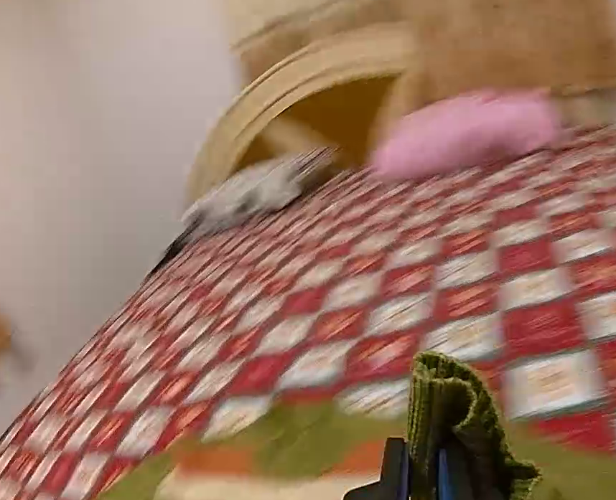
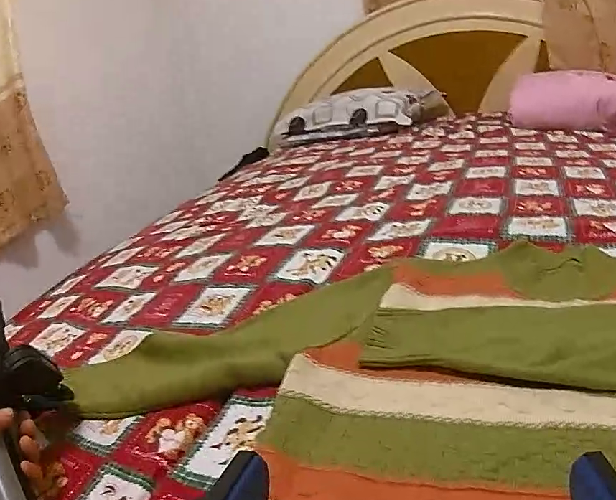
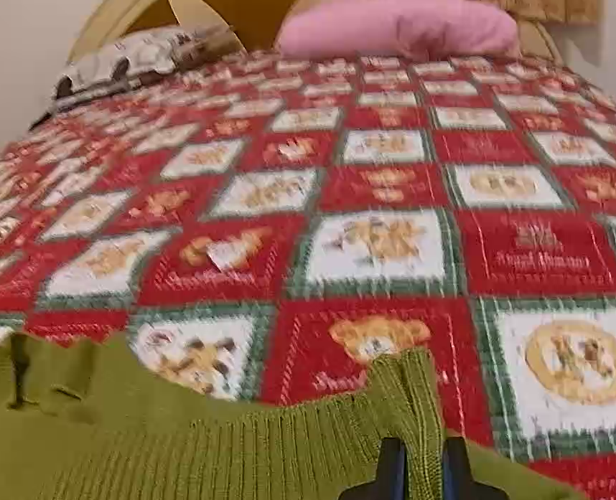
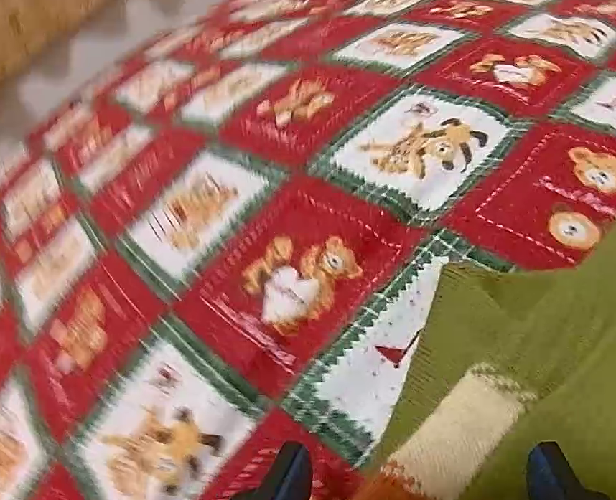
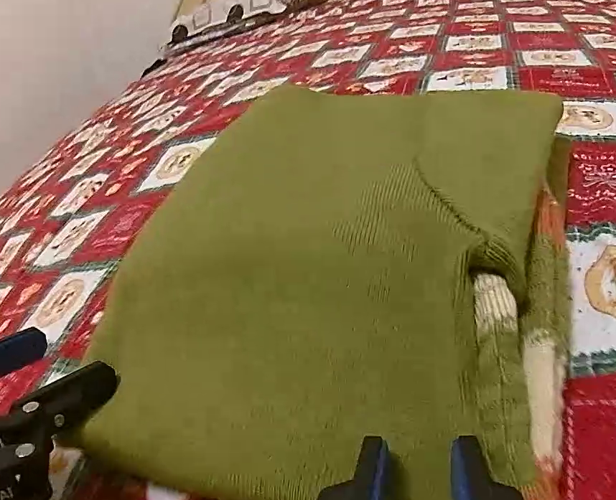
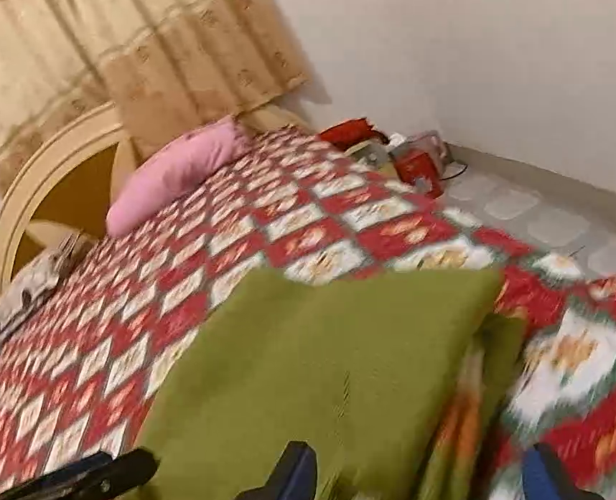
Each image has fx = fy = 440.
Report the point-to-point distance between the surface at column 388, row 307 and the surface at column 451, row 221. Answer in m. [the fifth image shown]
0.04
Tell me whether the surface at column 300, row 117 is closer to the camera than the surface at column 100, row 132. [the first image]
yes
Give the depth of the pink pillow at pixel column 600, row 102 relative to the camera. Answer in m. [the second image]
1.01
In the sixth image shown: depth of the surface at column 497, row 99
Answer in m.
1.53
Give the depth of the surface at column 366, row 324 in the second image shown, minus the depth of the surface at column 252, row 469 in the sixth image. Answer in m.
0.18
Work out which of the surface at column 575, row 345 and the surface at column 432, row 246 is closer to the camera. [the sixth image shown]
surface at column 575, row 345
